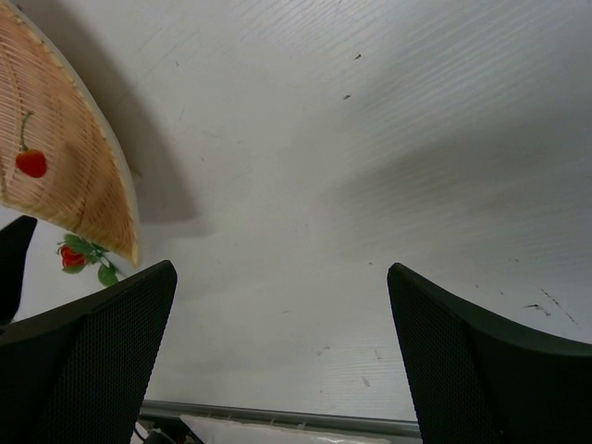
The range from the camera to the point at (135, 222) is 26.5 cm.
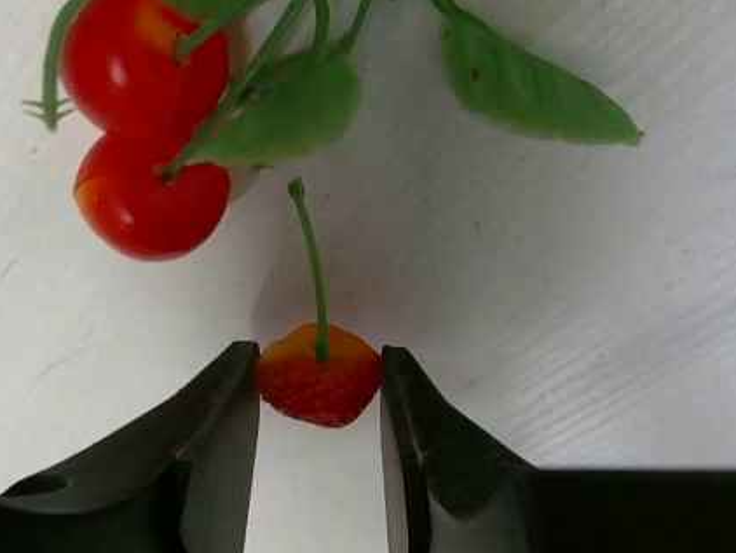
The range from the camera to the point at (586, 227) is 13.5 cm.
